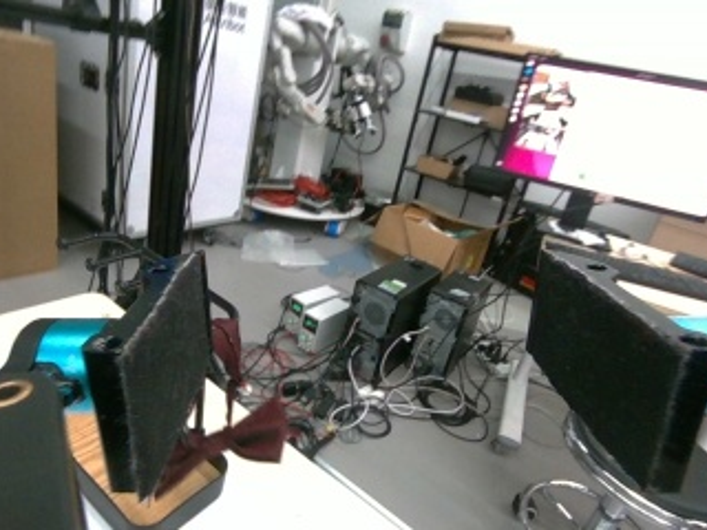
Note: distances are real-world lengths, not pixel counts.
What is the distance between the spot at pixel column 509, row 411 and the spot at pixel column 504, row 177, measured point to point? 1.60m
At what distance from the camera does the spot at pixel column 504, row 177 appear? 2.83m
How far away does the spot at pixel column 509, row 411 sit from the point where this was shot? 1.62m
depth of the spot at pixel column 697, row 104 1.35m
I need to know if the spot at pixel column 319, row 133 is closer than 7m to the camera. Write 1 for yes and 0 for no. 1
What's the length of the vector from the spot at pixel column 319, row 133 to the spot at pixel column 40, row 118? 1.75m
Range to the spot at pixel column 25, row 215? 1.75m
Can you tell how far the spot at pixel column 74, row 71 is from the camera? 2.03m
